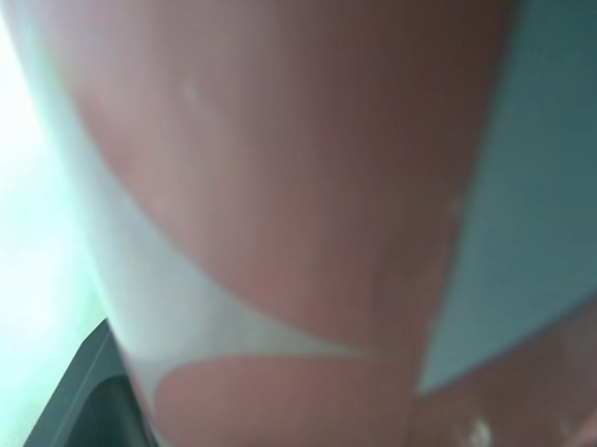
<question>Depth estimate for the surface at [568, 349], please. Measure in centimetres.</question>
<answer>10.9</answer>
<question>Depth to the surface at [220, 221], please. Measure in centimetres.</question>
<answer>6.7</answer>
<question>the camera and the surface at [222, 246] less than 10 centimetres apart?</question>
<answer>yes</answer>
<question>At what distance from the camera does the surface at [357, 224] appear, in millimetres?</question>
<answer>64</answer>
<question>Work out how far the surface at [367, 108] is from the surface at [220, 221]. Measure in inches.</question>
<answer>1.2</answer>
